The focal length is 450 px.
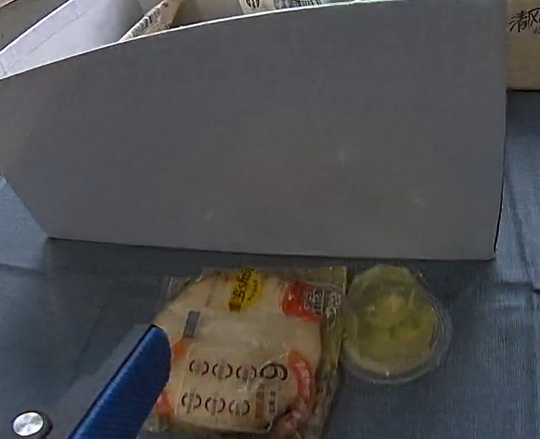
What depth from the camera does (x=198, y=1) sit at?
0.342 meters

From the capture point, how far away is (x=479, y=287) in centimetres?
17.5

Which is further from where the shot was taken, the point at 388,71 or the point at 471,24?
the point at 388,71

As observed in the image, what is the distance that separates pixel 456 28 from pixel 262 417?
5.71 inches

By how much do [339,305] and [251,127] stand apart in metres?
0.079

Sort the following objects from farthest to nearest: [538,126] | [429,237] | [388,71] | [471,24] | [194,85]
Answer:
[538,126]
[429,237]
[194,85]
[388,71]
[471,24]

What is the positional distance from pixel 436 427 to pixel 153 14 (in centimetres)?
32.3

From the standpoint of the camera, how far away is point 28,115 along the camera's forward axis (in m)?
0.200

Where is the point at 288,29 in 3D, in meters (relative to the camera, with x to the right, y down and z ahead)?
(0.004, -0.059, 0.131)

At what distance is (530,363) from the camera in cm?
14.4

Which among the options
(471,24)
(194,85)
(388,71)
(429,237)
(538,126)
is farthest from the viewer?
(538,126)

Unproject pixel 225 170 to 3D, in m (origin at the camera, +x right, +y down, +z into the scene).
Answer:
(-0.019, -0.020, 0.185)

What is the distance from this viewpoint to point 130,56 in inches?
6.12

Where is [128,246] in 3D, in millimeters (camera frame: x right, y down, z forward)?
(-85, 16, 259)

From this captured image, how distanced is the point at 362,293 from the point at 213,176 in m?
0.079

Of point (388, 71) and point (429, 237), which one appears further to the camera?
point (429, 237)

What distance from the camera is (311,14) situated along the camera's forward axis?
12.5 centimetres

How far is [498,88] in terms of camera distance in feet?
0.401

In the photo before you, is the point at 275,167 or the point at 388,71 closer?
the point at 388,71

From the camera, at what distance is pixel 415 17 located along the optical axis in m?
0.115

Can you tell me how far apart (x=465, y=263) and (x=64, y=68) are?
195mm

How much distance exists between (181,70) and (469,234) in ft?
0.433

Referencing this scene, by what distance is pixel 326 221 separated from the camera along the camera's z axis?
191 mm
